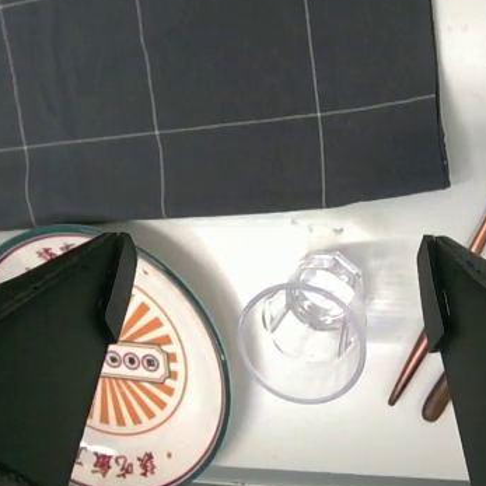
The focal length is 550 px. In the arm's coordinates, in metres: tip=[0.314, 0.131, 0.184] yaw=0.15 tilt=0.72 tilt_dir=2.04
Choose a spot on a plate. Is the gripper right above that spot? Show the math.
Plate: at (160, 412)
Where the gripper would land: (365, 157)
Error right in the picture ≈ -0.136 m
Error up in the picture ≈ -0.184 m
Picture right, in the arm's axes = (cos(yaw), sin(yaw)) = (cos(0.15), sin(0.15)) = (0.989, 0.149)
Picture up, in the arm's axes = (-sin(yaw), cos(yaw)) = (-0.149, 0.989)
Move = error right · picture right + error up · picture up = -0.136 · (0.989, 0.149) + (-0.184) · (-0.149, 0.989) = (-0.107, -0.202) m
New position = tip + move = (0.314, 0.131) + (-0.107, -0.202) = (0.207, -0.071) m
Distance to move = √((-0.107)² + (-0.202)²) = 0.229 m
Lined up (within 0.02 m)? 0.229 ≥ 0.02, so no
